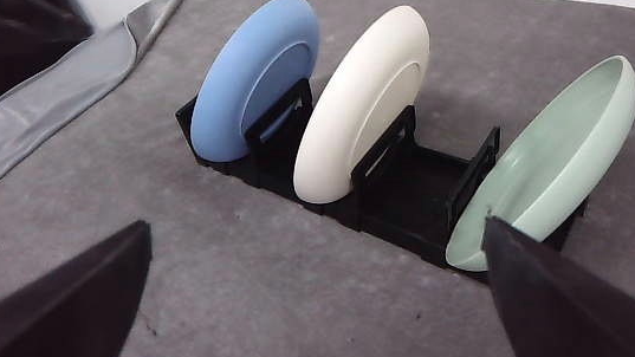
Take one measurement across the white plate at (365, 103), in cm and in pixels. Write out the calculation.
Actual span ≈ 19.3 cm
Opposite edges: (302, 200), (420, 16)
Apparent span = √((420 - 302)² + (200 - 16)²) = 219 px
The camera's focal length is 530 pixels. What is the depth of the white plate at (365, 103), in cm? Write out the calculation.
Depth = focal length × actual span / apparent span = 530 × 19.3 / 219 = 46.7 cm
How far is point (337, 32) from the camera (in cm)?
82.8
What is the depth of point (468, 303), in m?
0.44
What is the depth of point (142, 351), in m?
0.46
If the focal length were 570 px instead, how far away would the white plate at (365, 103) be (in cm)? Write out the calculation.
Depth = focal length × actual span / apparent span = 570 × 19.3 / 219 = 50.2 cm
